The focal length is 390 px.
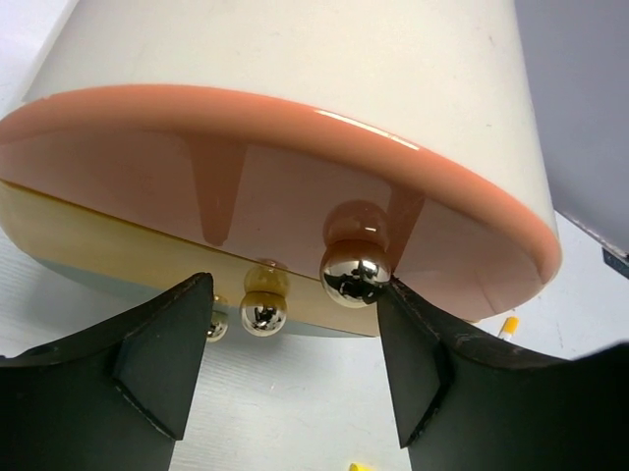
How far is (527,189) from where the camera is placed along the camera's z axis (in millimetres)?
115

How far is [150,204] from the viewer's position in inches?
4.72

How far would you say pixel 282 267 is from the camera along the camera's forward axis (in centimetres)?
15.5

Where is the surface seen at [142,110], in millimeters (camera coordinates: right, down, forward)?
(-37, -29, 86)

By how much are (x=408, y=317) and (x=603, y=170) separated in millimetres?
679

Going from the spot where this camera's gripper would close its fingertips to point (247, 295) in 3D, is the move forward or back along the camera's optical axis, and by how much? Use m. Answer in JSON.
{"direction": "forward", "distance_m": 0.034}

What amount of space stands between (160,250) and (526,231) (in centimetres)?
12.8

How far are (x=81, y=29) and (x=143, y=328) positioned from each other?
8.2 centimetres

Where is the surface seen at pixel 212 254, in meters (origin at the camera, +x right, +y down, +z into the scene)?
(-0.037, 0.006, 0.150)

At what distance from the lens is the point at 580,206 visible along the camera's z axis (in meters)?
0.687

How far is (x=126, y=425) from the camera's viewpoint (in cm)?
8.0

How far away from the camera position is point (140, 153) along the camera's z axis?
0.317 feet

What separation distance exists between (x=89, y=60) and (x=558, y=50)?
1.762 feet

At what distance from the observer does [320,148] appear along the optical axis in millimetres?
89

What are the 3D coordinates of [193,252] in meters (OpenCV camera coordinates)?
(-0.044, 0.005, 0.150)

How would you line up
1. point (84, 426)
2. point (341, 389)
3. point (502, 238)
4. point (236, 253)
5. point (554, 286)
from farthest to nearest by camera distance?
1. point (554, 286)
2. point (341, 389)
3. point (236, 253)
4. point (502, 238)
5. point (84, 426)

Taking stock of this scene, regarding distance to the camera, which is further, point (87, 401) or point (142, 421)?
point (142, 421)

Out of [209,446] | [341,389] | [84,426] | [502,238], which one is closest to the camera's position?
[84,426]

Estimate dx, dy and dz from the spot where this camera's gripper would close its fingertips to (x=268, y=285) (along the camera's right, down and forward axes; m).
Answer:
(-0.012, 0.004, 0.026)

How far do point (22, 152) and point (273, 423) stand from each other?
27.3cm

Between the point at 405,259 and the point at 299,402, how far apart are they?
236mm

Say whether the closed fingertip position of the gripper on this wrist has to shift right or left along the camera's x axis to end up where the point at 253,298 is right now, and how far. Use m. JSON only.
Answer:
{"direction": "left", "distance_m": 0.020}

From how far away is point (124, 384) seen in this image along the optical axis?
78mm

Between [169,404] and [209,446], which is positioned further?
[209,446]

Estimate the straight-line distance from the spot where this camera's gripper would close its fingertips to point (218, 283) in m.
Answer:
0.048

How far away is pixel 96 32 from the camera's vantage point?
0.324ft

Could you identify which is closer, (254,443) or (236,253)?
(236,253)
